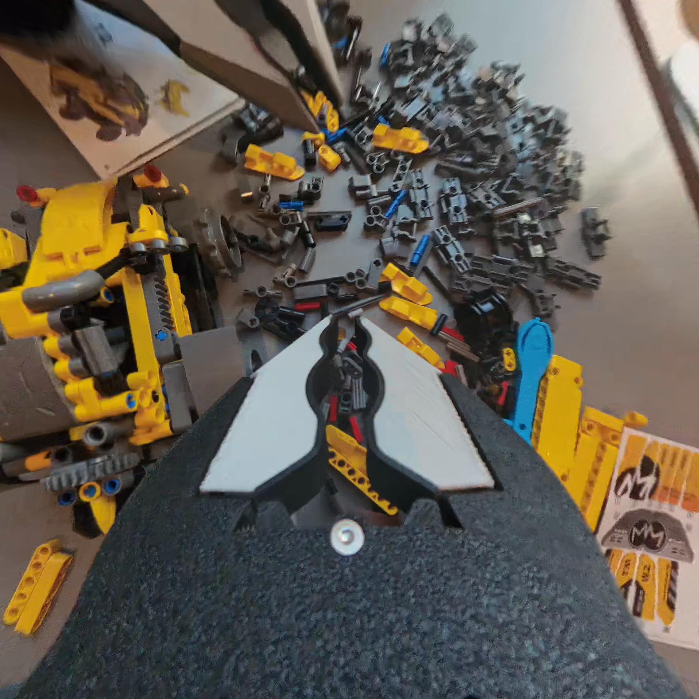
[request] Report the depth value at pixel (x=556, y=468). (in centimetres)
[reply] approx. 17.8 centimetres
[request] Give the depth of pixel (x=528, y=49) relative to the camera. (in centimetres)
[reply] approx. 23.7 centimetres
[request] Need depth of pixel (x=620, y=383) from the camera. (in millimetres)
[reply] approx. 210 millimetres
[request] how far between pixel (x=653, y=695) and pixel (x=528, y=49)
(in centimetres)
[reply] approx. 36.6 centimetres
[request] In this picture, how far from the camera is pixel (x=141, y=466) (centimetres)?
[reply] approx. 13.0 centimetres
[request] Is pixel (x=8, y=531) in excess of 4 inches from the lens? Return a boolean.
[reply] true
